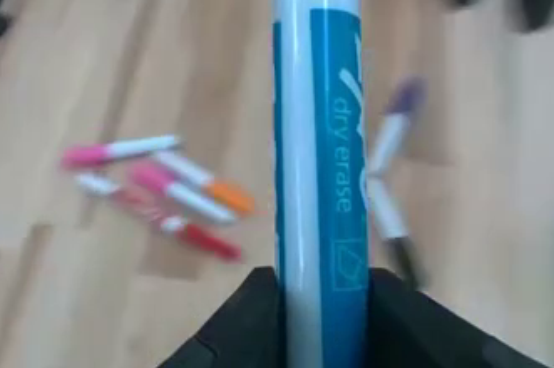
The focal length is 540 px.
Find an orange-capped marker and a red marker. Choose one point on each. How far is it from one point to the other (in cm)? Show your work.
Orange-capped marker: at (225, 191), depth ≈ 40.0 cm
Red marker: at (173, 224), depth ≈ 39.3 cm
Gap across the image ≈ 4.4 cm
Depth gap = 40.0 - 39.3 = 0.7 cm
Distance = √(gap across the image² + depth gap²) = √(4.4² + 0.7²) = 4.5 cm
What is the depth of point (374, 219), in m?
0.39
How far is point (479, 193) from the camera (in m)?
0.40
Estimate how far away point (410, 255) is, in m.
0.38
